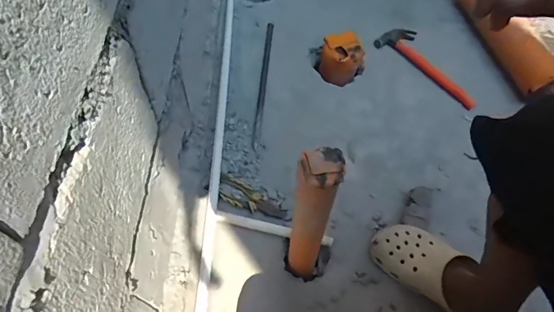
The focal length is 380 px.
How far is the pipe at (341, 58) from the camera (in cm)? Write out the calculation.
Opposite edges: (343, 32), (343, 86)
True size ≈ 14.7 cm
Size in the image = 86 - 32 = 54 px
Distance = focal length × true size / size in the image = 380 × 14.7 / 54 = 103.4 cm
